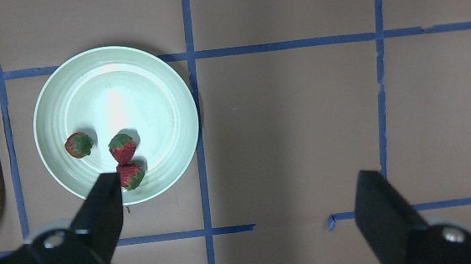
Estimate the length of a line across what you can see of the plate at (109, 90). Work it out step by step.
Physical size ≈ 19.7 cm
Opposite edges: (34, 111), (197, 137)
Apparent size = √((197 − 34)² + (137 − 111)²) = 165 px
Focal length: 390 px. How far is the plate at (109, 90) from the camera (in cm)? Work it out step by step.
Depth = focal length × physical size ÷ apparent size = 390 × 19.7 ÷ 165 = 46.6 cm
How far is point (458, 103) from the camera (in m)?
0.512
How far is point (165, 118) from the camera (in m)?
0.492
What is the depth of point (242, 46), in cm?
48.8
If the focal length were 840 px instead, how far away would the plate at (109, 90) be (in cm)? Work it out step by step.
Depth = focal length × physical size ÷ apparent size = 840 × 19.7 ÷ 165 = 100.3 cm
